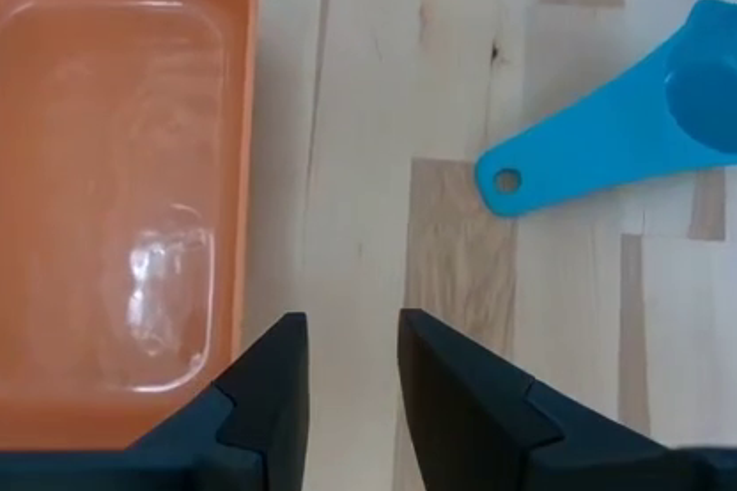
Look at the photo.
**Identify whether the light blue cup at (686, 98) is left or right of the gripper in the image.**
Right

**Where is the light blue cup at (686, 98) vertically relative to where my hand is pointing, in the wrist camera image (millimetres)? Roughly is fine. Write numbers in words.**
Up by thirty millimetres

